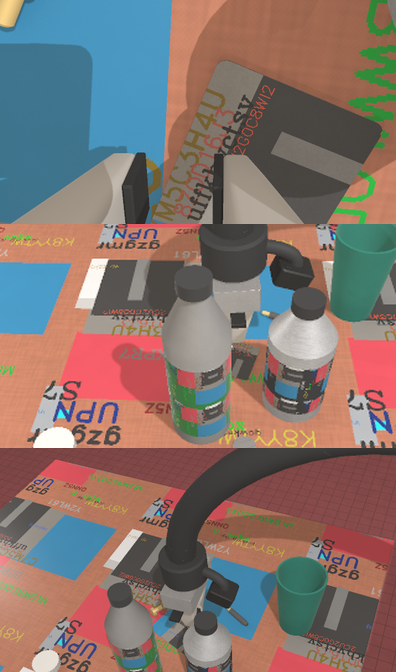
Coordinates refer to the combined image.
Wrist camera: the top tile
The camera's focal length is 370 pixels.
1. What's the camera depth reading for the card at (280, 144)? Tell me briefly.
The estimated depth of the card at (280, 144) from the camera is 11.3 cm.
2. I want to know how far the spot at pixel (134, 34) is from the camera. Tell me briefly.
The distance between the lens and the spot at pixel (134, 34) is 10.6 cm.
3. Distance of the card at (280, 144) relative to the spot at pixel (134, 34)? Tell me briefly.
The distance from the spot at pixel (134, 34) to the card at (280, 144) is 5.4 cm.
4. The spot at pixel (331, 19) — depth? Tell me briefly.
From where the picture was taken, the spot at pixel (331, 19) is about 10.0 cm away.
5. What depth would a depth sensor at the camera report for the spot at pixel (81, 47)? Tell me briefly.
In this image, the depth of the spot at pixel (81, 47) is roughly 10.9 cm.
